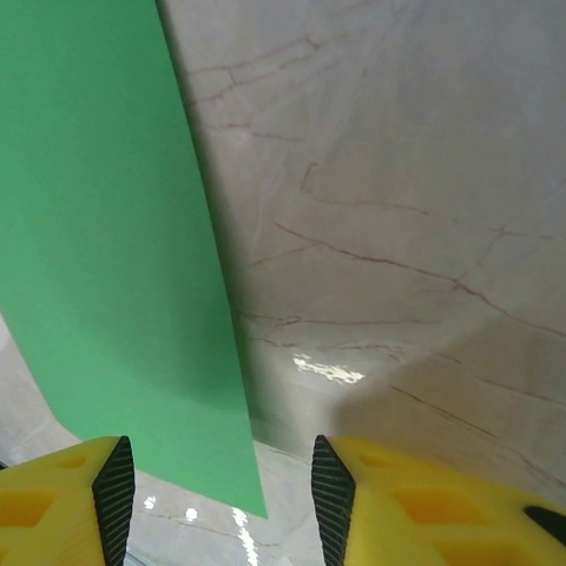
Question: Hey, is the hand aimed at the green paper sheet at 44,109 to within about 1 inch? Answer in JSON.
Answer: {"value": false}

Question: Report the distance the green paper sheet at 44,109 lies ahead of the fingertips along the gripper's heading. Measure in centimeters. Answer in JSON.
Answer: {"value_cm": 3.0}

